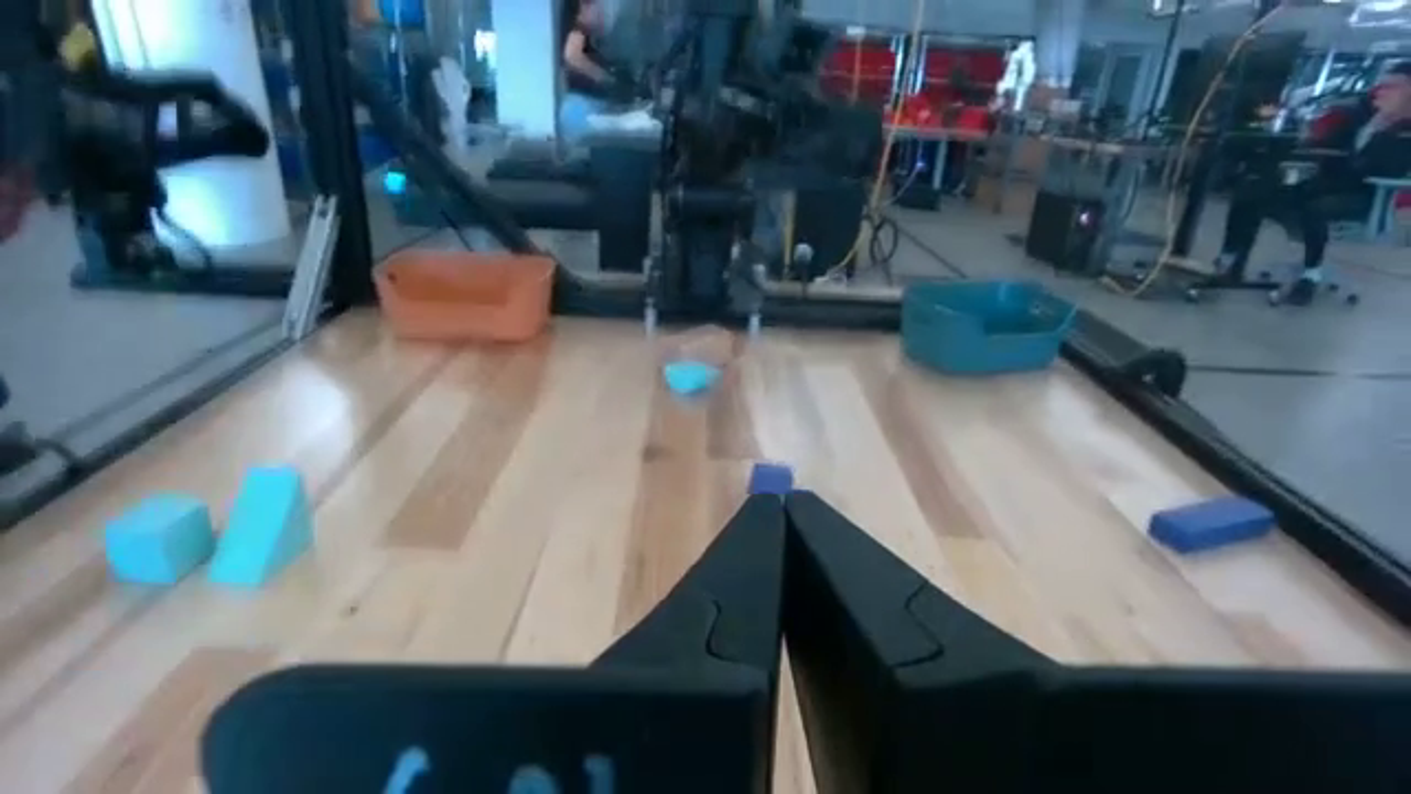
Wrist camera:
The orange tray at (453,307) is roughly 5.9 inches across.
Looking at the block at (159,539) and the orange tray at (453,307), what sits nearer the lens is the block.
